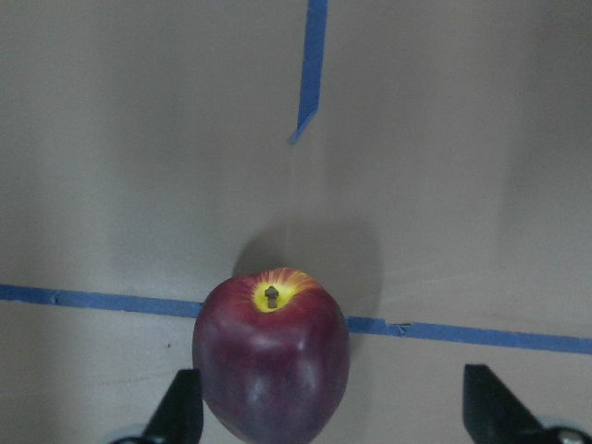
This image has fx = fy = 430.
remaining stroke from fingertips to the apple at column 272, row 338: 2.3 centimeters.
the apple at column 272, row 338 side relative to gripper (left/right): Left.
